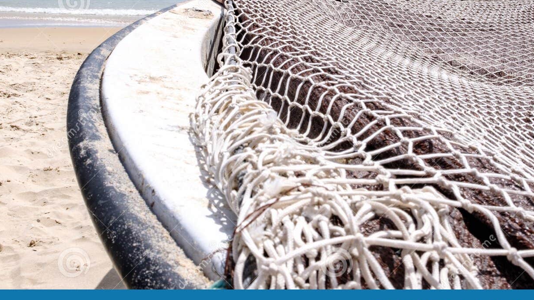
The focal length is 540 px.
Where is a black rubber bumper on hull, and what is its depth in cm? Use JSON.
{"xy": [117, 190], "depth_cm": 143.4}
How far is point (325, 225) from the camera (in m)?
1.127
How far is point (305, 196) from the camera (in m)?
1.173
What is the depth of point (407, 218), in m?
1.165
